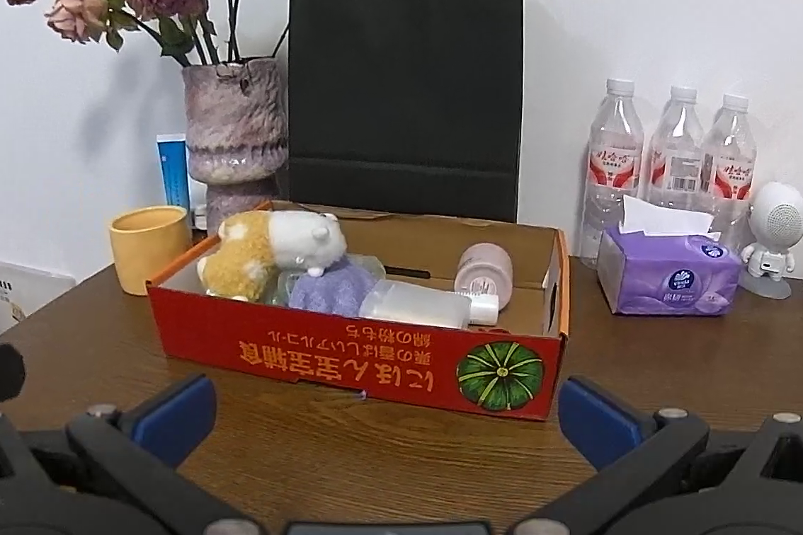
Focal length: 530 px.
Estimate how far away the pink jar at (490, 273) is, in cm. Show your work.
Real span ~ 5.4 cm
Edges: (460, 261), (513, 283)
Span in pixels = sqrt((513 - 460)**2 + (283 - 261)**2) = 57 px
Distance from the camera = focal length * real span / span in pixels = 530 * 5.4 / 57 = 50.2 cm
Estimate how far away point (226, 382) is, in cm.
40.2
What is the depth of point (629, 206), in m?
0.526
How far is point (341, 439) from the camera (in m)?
0.344
